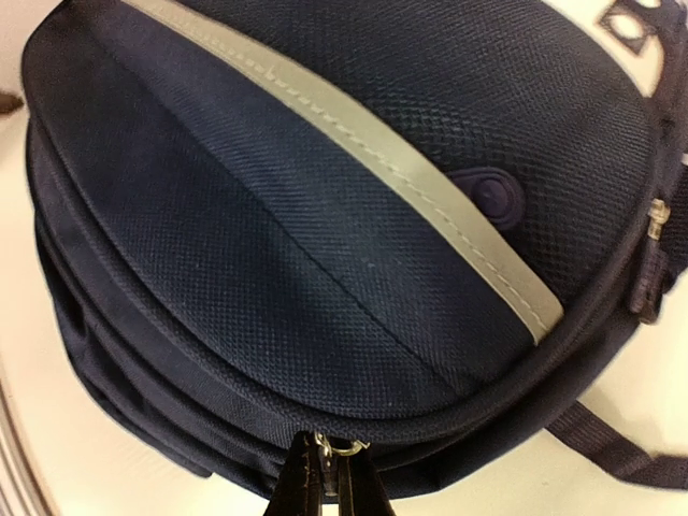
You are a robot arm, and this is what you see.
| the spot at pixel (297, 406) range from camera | 3 in. |
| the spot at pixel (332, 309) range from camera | 3 in. |
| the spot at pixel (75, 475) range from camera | 8 in. |
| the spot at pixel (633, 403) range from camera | 6 in. |
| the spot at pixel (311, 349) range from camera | 3 in. |
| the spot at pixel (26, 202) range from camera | 12 in. |
